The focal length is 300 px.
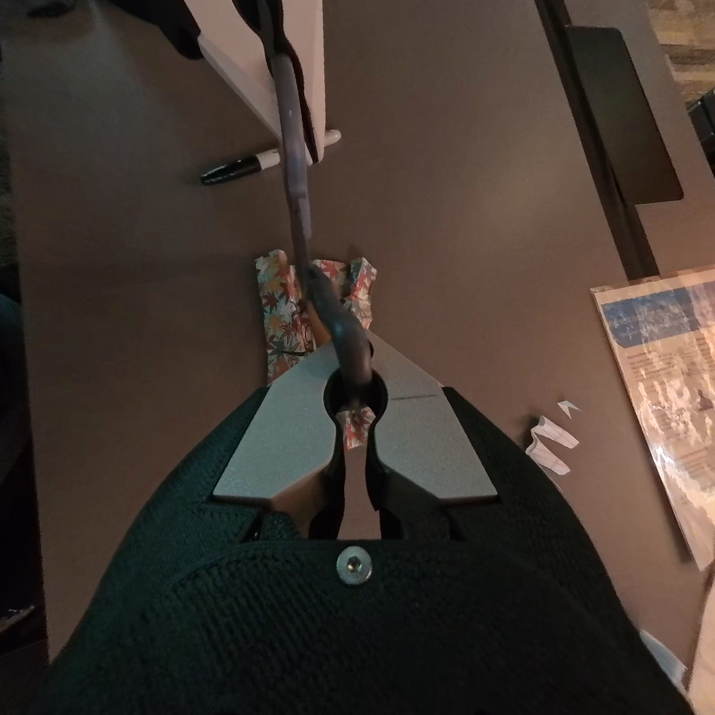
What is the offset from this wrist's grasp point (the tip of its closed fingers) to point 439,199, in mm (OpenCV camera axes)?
(86, -150, 157)

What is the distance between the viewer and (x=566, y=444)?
28.7 centimetres

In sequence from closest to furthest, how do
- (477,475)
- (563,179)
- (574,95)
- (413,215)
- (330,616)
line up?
(330,616)
(477,475)
(413,215)
(563,179)
(574,95)

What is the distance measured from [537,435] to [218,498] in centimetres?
30.1

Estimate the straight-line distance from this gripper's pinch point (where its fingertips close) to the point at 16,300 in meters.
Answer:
0.459

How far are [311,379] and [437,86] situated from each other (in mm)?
402

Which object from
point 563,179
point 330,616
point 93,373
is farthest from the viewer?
point 563,179

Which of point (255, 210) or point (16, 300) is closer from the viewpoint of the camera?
point (255, 210)

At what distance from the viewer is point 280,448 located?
0.076 m

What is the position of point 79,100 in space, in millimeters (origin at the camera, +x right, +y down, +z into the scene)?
(-241, -222, 260)

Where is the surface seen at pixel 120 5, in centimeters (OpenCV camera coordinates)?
(-22.1, -32.8, 28.0)

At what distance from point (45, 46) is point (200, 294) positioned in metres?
0.261

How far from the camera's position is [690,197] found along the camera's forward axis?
0.377m

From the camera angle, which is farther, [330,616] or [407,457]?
[407,457]

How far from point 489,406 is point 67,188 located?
407mm

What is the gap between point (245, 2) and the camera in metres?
0.149

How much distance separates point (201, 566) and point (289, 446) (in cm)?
3.0

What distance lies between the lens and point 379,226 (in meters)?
0.292

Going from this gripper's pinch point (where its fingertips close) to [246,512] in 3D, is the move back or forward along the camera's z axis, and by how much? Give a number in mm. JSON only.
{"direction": "back", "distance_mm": 91}

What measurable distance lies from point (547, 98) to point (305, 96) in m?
0.381

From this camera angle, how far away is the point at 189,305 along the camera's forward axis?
248 mm

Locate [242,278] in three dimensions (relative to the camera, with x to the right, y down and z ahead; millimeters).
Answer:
(-99, -68, 259)

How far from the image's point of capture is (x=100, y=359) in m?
0.229

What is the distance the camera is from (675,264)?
35.4cm

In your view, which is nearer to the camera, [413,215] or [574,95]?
[413,215]

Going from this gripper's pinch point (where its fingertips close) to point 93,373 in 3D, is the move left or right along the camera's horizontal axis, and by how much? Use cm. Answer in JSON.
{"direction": "left", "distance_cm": 20.0}

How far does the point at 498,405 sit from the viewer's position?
283 millimetres
